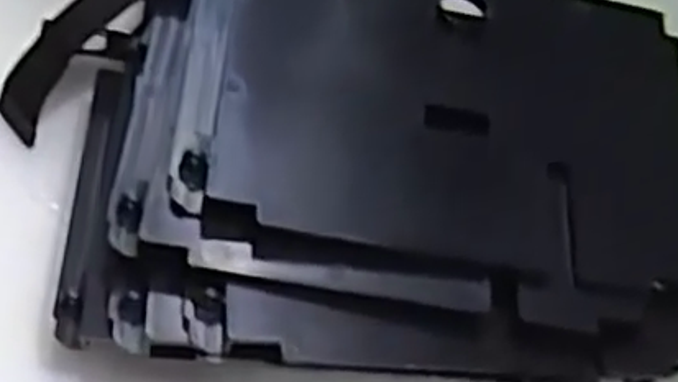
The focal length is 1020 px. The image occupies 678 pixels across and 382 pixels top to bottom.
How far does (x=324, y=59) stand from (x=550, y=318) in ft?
0.374

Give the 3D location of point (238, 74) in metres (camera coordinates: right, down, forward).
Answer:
(-0.033, -0.038, 0.339)

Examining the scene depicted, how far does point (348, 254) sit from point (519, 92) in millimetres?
93

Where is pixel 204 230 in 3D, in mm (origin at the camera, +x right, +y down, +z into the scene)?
(-43, 13, 326)

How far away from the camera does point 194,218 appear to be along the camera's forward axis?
12.72 inches

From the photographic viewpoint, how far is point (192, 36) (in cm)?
35.5

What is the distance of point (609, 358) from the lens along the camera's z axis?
33.1cm

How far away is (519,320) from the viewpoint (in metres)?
0.321

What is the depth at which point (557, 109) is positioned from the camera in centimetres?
36.8

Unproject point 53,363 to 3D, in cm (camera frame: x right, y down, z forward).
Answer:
(-10.2, 6.1, 35.5)

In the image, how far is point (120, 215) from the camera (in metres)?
0.326

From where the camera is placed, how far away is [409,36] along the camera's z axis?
364 millimetres

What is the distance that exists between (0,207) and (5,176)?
15mm

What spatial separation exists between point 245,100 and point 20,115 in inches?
4.36

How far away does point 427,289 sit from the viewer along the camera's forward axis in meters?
0.330

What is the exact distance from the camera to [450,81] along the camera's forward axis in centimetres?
35.9

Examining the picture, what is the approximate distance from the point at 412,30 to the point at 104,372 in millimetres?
164
